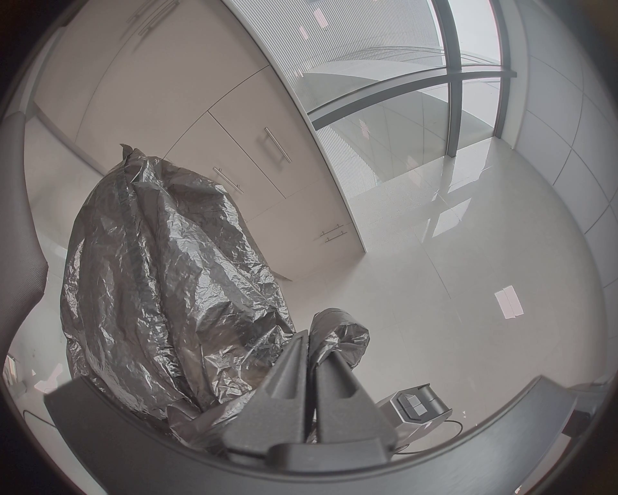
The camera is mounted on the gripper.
- Depth check: is the spot at pixel 255,180 in front of the spot at pixel 388,339 from the camera's point of view?
- Yep
- Tell me the distance from the camera to the spot at pixel 350,173. Round it.
- Approx. 1.28 metres
- The spot at pixel 318,220 or the spot at pixel 362,299: which one is nearer the camera?
- The spot at pixel 318,220
- Is the spot at pixel 347,171 or is the spot at pixel 180,149 the farther one from the camera?
- The spot at pixel 347,171
- Report the point-to-point distance between the spot at pixel 318,220 and the spot at pixel 180,149. Round it.
- Approx. 0.69 metres
